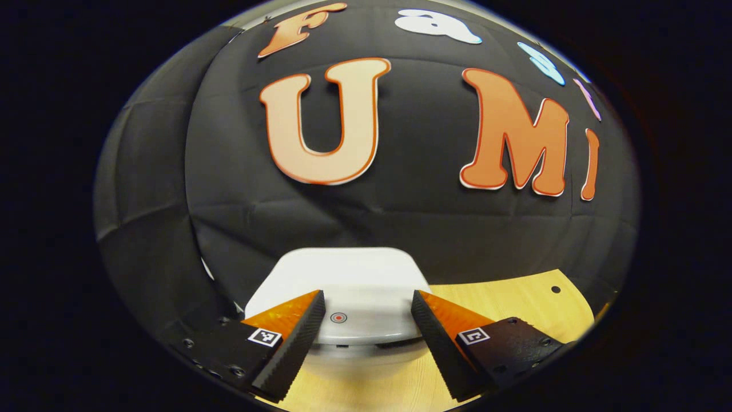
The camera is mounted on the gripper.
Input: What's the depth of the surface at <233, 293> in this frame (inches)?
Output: Relative to the camera, the surface at <233, 293> sits at a depth of 21.5 inches.
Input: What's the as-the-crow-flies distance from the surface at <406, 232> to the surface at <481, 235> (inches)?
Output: The surface at <481, 235> lies at a distance from the surface at <406, 232> of about 8.0 inches.
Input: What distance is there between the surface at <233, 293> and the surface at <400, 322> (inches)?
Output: In the real scene, the surface at <233, 293> and the surface at <400, 322> are separated by 30.4 inches, point to point.
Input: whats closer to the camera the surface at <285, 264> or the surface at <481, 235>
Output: Between the surface at <285, 264> and the surface at <481, 235>, the one closer to the camera is the surface at <285, 264>.
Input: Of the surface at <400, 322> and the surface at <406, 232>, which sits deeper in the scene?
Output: Looking at the surface at <400, 322> and the surface at <406, 232>, the one further back is the surface at <406, 232>.
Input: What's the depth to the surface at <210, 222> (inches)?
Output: The surface at <210, 222> appears at a camera distance of 17.3 inches.
